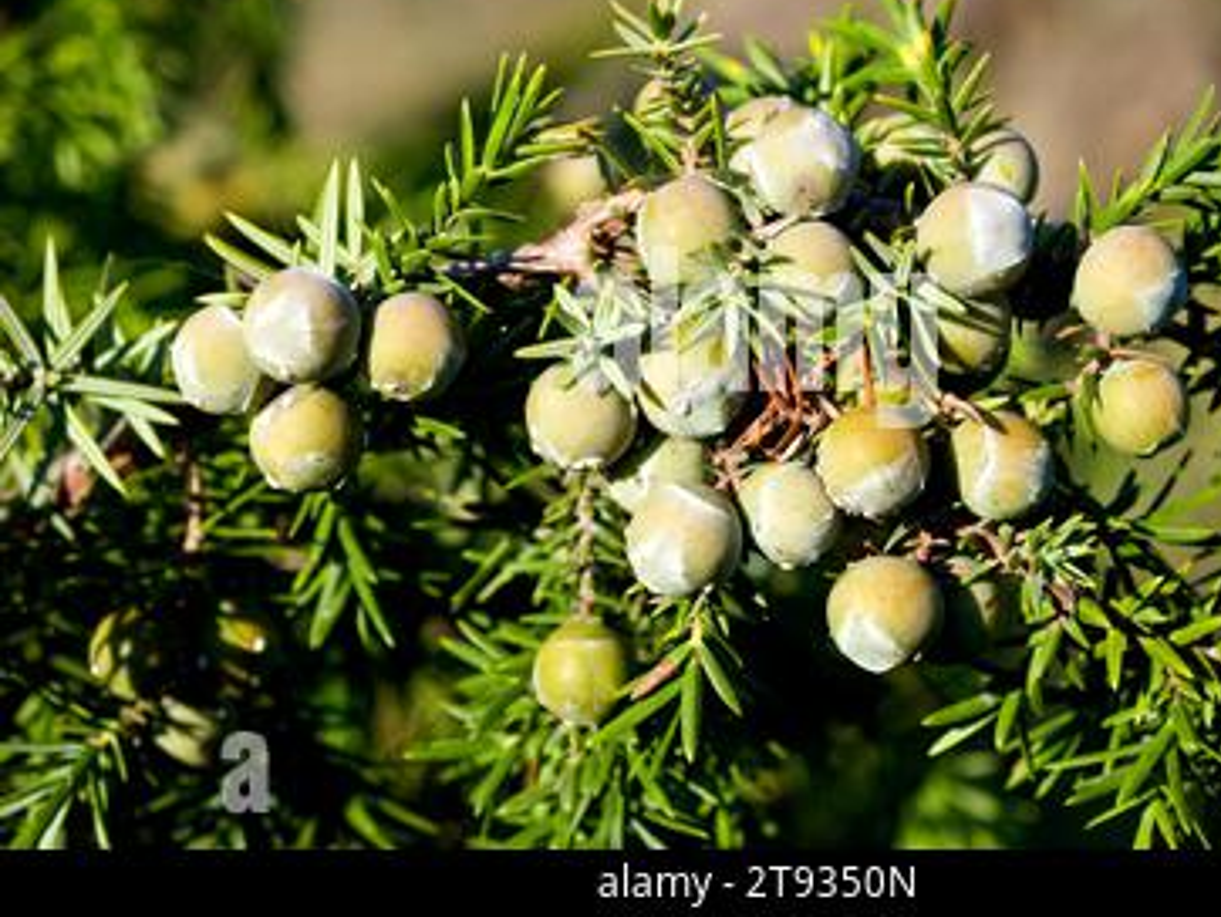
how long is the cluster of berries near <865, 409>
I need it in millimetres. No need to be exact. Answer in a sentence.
At full length, the cluster of berries near <865, 409> measures close to 66 millimeters.

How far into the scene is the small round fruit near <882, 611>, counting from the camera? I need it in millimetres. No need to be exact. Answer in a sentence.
By my estimate, the small round fruit near <882, 611> is 215 millimeters from the camera.

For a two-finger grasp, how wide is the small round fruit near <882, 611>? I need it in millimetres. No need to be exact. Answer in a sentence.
Edge to edge, the small round fruit near <882, 611> spans 10 millimeters.

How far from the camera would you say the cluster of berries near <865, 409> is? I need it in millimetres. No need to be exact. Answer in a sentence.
Seen from the camera, the cluster of berries near <865, 409> lies at a depth of 214 millimeters.

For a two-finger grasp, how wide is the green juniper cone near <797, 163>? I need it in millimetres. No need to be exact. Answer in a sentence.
A gripper closing on the green juniper cone near <797, 163> needs an opening of about 10 millimeters.

